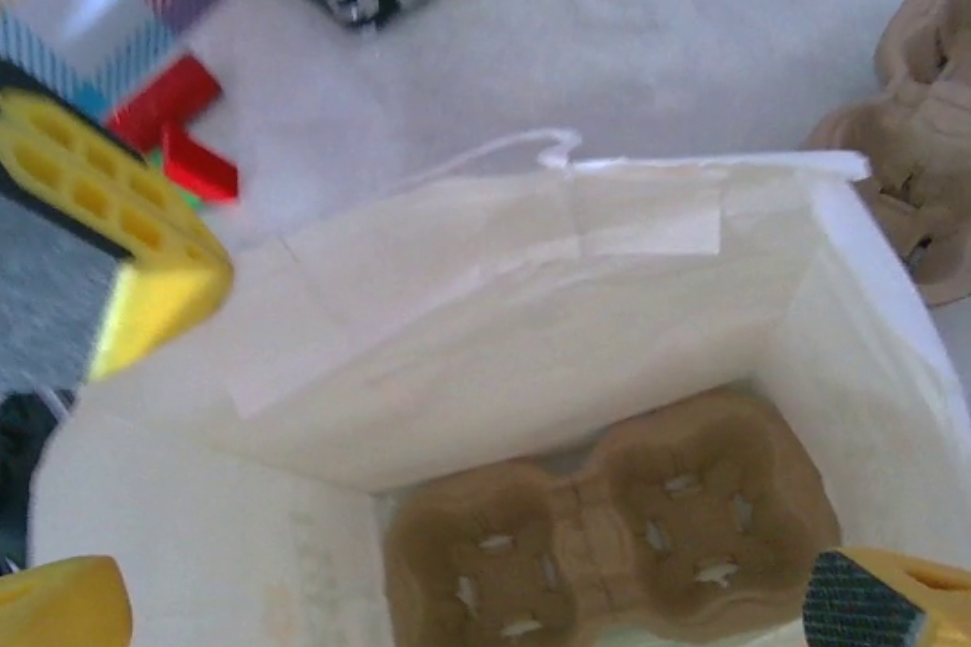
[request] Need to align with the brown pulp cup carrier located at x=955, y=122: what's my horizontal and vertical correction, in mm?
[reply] 247mm right, 7mm up
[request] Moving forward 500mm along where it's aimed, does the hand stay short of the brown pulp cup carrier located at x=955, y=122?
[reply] no
